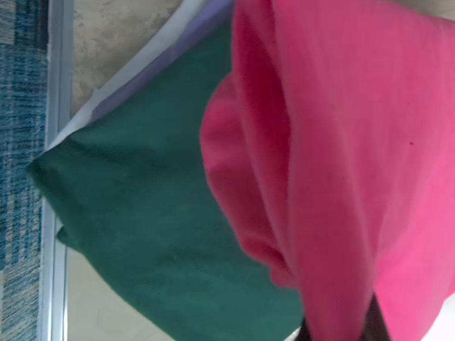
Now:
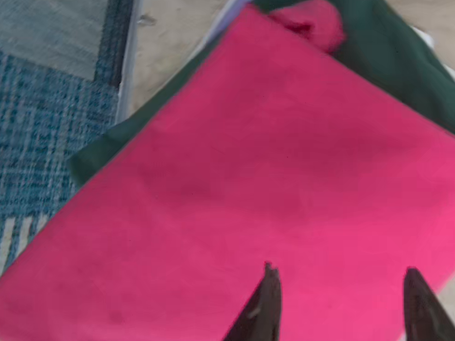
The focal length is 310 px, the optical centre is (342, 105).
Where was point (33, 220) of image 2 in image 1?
out of view
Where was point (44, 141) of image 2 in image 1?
out of view
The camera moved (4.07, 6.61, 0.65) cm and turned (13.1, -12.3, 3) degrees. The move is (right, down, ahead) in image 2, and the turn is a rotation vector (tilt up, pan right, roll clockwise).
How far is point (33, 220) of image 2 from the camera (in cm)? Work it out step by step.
Match in image 1: out of view, so can't triangulate
Depth by eye ≈ 30.5 cm
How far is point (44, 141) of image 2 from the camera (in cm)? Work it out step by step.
Match in image 1: out of view, so can't triangulate
Depth by eye ≈ 31.8 cm
